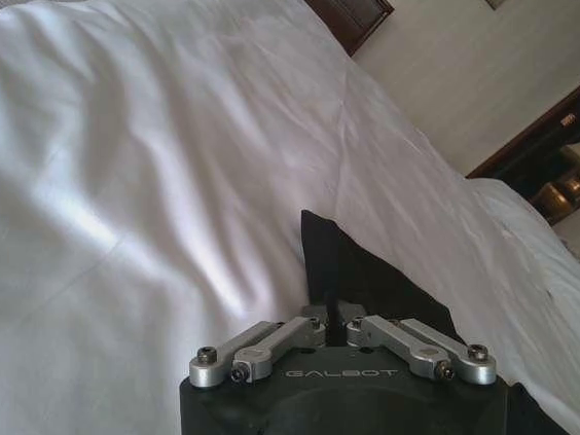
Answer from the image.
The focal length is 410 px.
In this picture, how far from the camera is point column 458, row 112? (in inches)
approximately 131.7 inches

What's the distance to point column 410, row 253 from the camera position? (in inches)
approximately 18.7 inches

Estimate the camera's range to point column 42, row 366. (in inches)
approximately 5.8 inches

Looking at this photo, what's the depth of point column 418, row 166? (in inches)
approximately 34.5 inches

